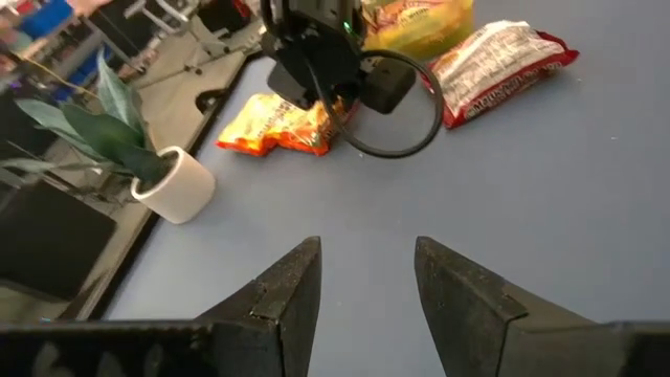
Input: In this picture, how far from the camera is the point at [293, 125]?
Output: ~474mm.
Input: In this picture, how far from the camera is the point at [176, 295]?
Output: ~426mm.
Input: In this picture, how far from the camera is the point at [401, 353]?
Output: ~261mm.
Input: In this picture, how far from the camera is the point at [165, 180]?
Output: ~469mm.
Input: In this picture, how far from the camera is the point at [649, 72]?
Output: ~303mm.
Input: In this picture, how far from the camera is the point at [192, 81]?
Output: ~3538mm.
Input: Please verify whether the lens is less than 450mm from the point at [406, 319]. Reply YES or NO.
Output: YES.
Input: How much is the distance from the point at [406, 319] to the point at [293, 125]?
Output: ~304mm.
